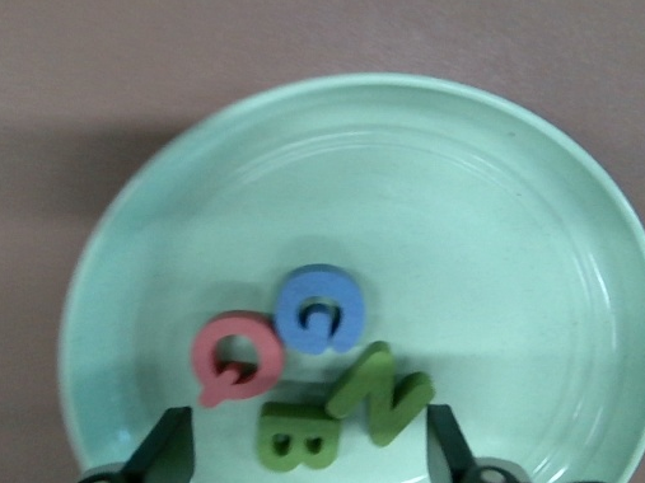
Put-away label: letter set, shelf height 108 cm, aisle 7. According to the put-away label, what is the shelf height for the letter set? The shelf height for the letter set is 108 cm.
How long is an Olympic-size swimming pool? An Olympic-size swimming pool is 50 metres long.
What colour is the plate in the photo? Pale mint green
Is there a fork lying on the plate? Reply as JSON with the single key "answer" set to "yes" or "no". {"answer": "no"}
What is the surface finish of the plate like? The plate is smooth and slightly shiny, with a faint circular line inside its rim.
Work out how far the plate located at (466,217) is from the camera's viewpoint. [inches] 6.7
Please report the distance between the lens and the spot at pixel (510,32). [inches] 6.3
